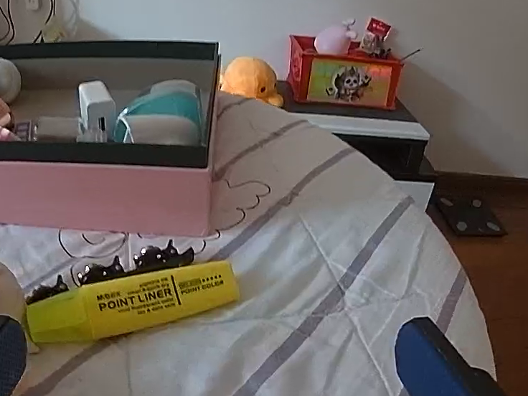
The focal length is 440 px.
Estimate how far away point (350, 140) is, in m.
1.163
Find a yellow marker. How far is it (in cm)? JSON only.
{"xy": [138, 301], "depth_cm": 19.8}
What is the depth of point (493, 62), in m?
1.363
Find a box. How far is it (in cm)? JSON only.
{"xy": [54, 185], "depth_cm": 24.8}
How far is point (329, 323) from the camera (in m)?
0.203
